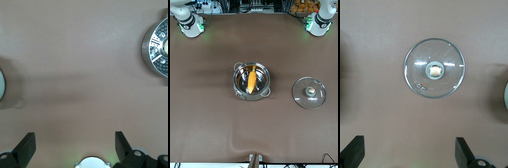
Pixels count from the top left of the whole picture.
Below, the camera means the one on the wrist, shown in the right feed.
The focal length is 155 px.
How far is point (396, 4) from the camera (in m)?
0.576
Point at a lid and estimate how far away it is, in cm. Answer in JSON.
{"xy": [418, 65], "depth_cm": 61.9}
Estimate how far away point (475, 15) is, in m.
0.581
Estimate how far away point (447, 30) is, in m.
0.593
